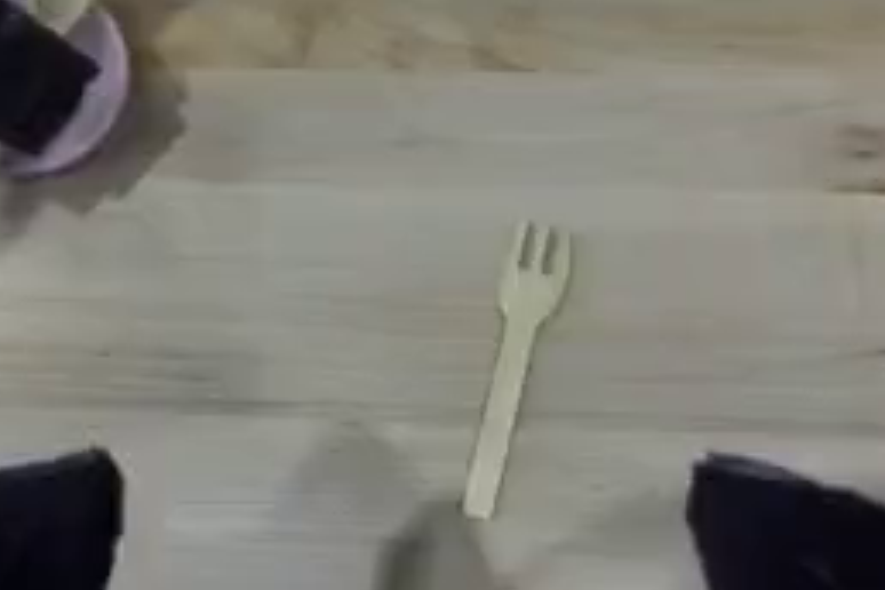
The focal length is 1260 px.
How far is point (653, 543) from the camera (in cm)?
45.3
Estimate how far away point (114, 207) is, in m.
0.49
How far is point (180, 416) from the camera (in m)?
0.47
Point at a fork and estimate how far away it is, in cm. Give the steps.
Location: (540, 258)
Opposite edges: (475, 517), (547, 227)
Span in the image = √((547 − 475)² + (517 − 227)²) = 299 px
Actual span ≈ 11.1 cm
Distance = focal length × actual span / span in the image = 1260 × 11.1 / 299 = 46.8 cm
